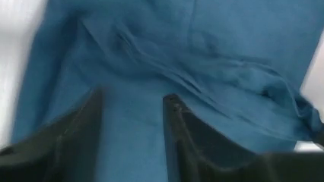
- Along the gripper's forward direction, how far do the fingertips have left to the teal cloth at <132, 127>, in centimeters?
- Approximately 1.9 centimeters.
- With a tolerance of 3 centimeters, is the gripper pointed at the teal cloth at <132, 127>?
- No.
